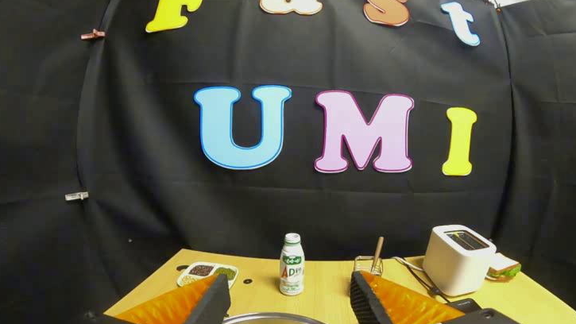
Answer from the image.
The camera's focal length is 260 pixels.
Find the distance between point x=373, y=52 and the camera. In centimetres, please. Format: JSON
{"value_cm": 78.5}

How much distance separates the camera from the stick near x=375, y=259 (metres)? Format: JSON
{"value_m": 0.626}

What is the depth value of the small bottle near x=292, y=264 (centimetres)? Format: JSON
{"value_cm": 58.1}

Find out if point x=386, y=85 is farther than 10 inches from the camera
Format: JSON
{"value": true}

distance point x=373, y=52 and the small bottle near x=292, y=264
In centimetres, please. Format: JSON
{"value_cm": 80.4}

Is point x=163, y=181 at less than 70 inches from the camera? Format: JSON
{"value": true}

